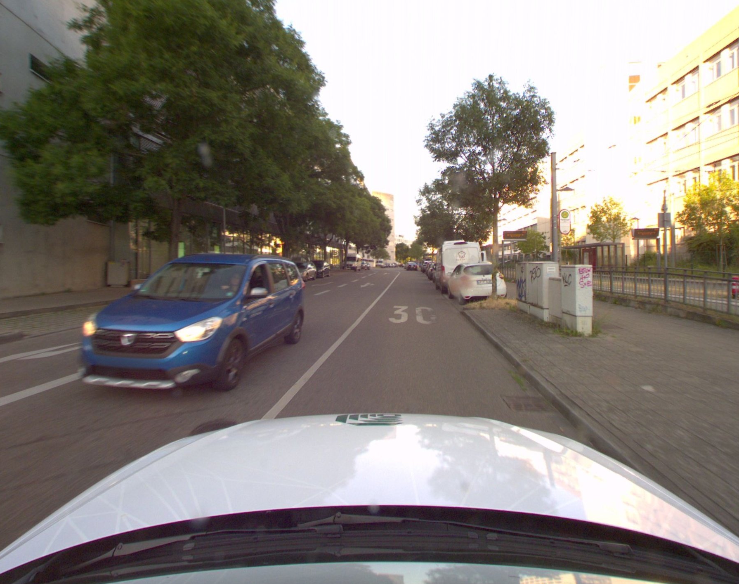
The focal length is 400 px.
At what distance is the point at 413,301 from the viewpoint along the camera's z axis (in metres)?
17.0

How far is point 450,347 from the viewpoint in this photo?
25.6 feet

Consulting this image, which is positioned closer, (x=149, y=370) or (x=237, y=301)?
(x=149, y=370)

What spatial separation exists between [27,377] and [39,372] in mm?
226

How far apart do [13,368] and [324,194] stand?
18340 mm

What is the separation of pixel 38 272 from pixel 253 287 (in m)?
10.8

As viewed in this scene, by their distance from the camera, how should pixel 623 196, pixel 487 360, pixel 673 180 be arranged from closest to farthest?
pixel 487 360, pixel 673 180, pixel 623 196

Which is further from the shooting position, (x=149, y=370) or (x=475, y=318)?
(x=475, y=318)

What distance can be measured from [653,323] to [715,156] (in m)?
36.7

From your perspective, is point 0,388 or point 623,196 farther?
point 623,196

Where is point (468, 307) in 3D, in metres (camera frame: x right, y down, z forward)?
(3.25, 0.48, 13.29)

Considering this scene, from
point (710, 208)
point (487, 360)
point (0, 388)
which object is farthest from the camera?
point (710, 208)

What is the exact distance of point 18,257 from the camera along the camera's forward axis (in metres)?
11.9

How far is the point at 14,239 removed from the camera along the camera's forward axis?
11.7 meters

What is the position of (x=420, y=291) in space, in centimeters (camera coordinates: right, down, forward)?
(294, -10, 2329)

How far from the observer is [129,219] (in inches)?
530

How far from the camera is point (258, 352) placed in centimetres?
571

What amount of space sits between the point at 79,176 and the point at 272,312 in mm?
7127

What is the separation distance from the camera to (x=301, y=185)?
16.5 meters

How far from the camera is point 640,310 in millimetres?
11469

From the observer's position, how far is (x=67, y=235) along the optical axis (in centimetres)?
1424

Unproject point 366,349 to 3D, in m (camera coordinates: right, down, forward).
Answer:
(-0.06, 1.04, 7.48)

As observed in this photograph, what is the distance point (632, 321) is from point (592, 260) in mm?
32787
